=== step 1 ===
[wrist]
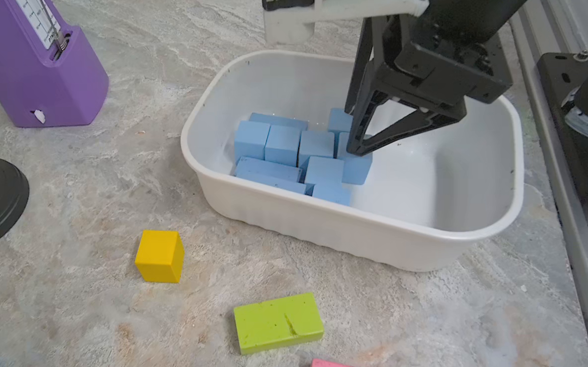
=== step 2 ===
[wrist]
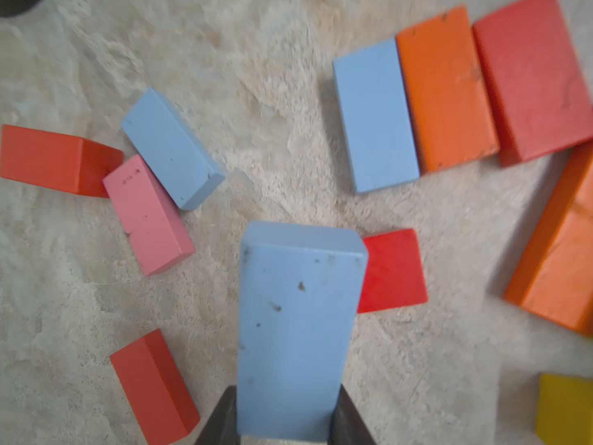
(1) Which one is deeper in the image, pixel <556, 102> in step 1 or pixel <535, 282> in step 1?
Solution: Pixel <556, 102> in step 1.
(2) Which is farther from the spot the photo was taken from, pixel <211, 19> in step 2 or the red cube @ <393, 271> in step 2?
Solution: Pixel <211, 19> in step 2.
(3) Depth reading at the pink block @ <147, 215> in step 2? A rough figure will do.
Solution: Around 150 mm.
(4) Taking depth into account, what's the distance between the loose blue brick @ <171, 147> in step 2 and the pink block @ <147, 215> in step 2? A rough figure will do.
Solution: Around 37 mm.
